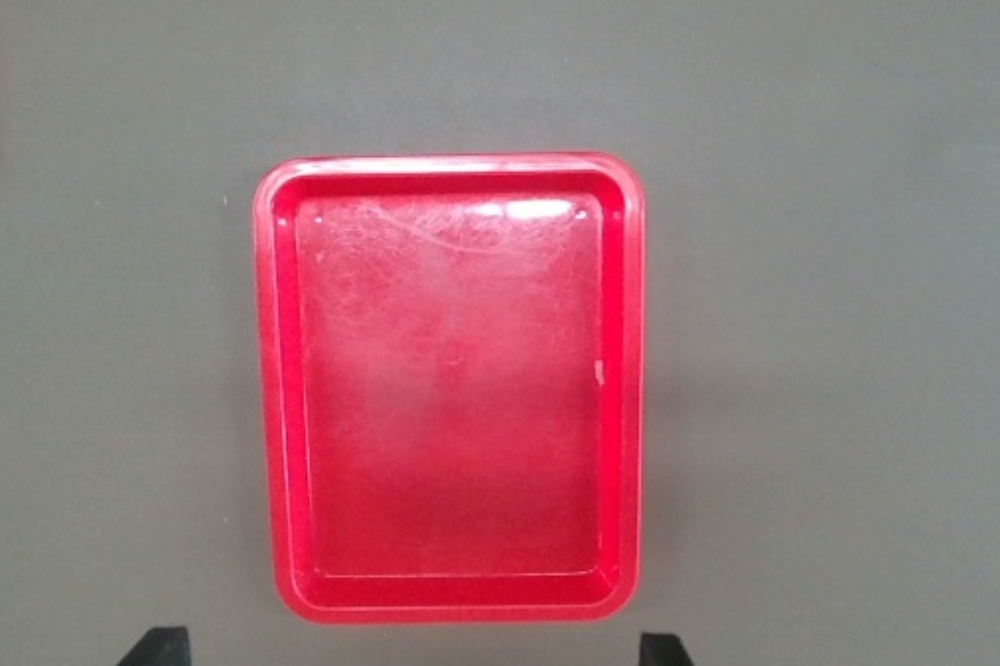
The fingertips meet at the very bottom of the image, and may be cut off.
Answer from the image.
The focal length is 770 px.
sideways and up-down TCP shift to the red tray at pixel x=452, y=300: right by 0 centimeters, up by 7 centimeters
distance camera to the red tray at pixel x=452, y=300: 55 centimeters
